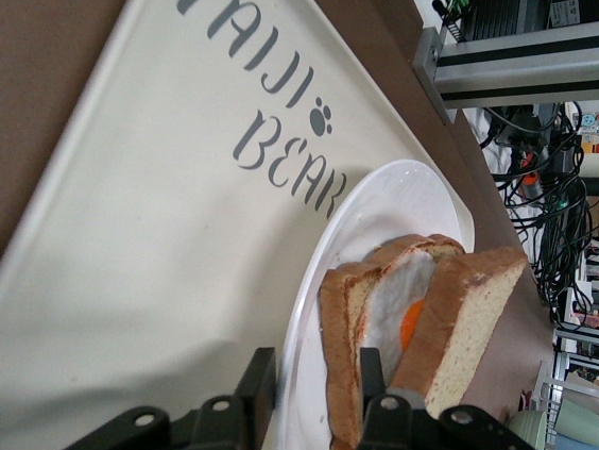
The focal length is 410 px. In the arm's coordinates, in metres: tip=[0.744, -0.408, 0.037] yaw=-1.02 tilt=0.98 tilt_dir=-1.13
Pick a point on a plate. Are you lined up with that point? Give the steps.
Plate: at (401, 199)
Spot straight below the gripper: (250, 346)
Offset right in the picture: about 0.104 m
Offset up in the picture: about 0.055 m
Picture right, in the arm's axes = (cos(yaw), sin(yaw)) = (cos(-1.02), sin(-1.02)) = (0.523, -0.852)
Picture up, in the arm's axes = (-sin(yaw), cos(yaw)) = (0.852, 0.523)
Move = offset right * picture right + offset up * picture up = 0.104 * (0.523, -0.852) + 0.055 * (0.852, 0.523) = (0.101, -0.060) m
Target = tip + move = (0.744, -0.408) + (0.101, -0.060) = (0.845, -0.468) m
Length of the move = sqrt(0.101^2 + (-0.060)^2) = 0.117 m
Lined up (within 0.02 m)? 0.117 >= 0.02, so no
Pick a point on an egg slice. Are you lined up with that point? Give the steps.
Egg slice: at (393, 306)
Spot straight below the gripper: (250, 346)
Offset right in the picture: about 0.077 m
Offset up in the picture: about -0.001 m
Picture right, in the arm's axes = (cos(yaw), sin(yaw)) = (cos(-1.02), sin(-1.02)) = (0.523, -0.852)
Picture up, in the arm's axes = (-sin(yaw), cos(yaw)) = (0.852, 0.523)
Move = offset right * picture right + offset up * picture up = 0.077 * (0.523, -0.852) + (-0.001) * (0.852, 0.523) = (0.039, -0.066) m
Target = tip + move = (0.744, -0.408) + (0.039, -0.066) = (0.783, -0.474) m
Length of the move = sqrt(0.039^2 + (-0.066)^2) = 0.077 m
Lined up (within 0.02 m)? 0.077 >= 0.02, so no
